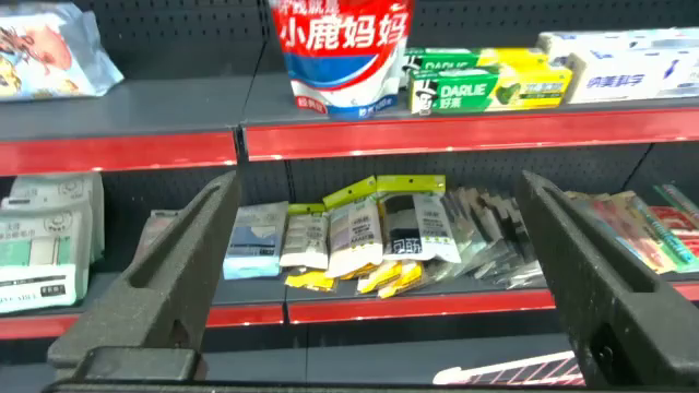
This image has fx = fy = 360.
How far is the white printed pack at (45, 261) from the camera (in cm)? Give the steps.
True size ≈ 21.7 cm
Edges: (45, 209), (45, 306)
Size in pixels = 306 - 209 = 97 px
Depth = focal length × true size / size in pixels = 360 × 21.7 / 97 = 80.5 cm
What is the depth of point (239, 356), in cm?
104.5
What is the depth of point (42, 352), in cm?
106.4
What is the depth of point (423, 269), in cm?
70.5
